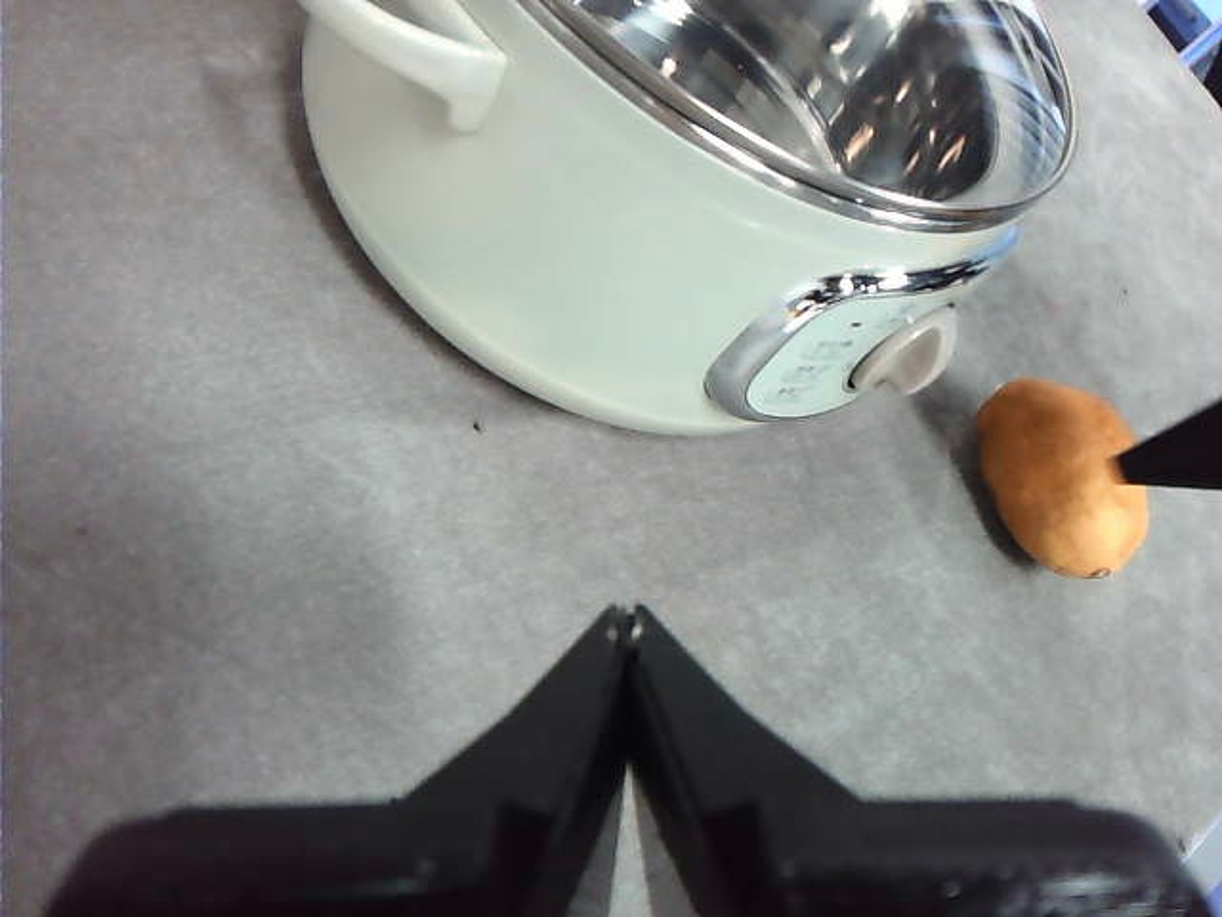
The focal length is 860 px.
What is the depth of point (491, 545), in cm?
28.3
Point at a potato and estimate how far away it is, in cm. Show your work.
Location: (1064, 476)
Edges: (1038, 379), (1087, 578)
Apparent span = √((1087 − 1038)² + (578 − 379)²) = 205 px
Physical span ≈ 9.2 cm
Distance = focal length × physical span / apparent span = 860 × 9.2 / 205 = 38.6 cm
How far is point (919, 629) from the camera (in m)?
0.35
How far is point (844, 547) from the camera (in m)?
0.35
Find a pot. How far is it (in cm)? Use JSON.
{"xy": [631, 268], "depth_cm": 23.3}
